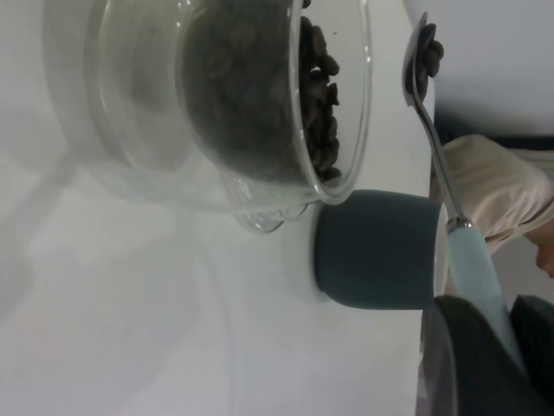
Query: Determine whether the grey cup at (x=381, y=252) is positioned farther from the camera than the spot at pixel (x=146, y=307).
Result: Yes
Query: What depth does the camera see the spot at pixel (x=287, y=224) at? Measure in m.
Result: About 0.357 m.
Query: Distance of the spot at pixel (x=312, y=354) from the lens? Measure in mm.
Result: 418 mm from the camera.
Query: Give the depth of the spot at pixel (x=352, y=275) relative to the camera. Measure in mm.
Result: 368 mm from the camera.
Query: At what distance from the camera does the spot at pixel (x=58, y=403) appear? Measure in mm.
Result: It's about 193 mm away.
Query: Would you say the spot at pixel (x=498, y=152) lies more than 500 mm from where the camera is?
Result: Yes
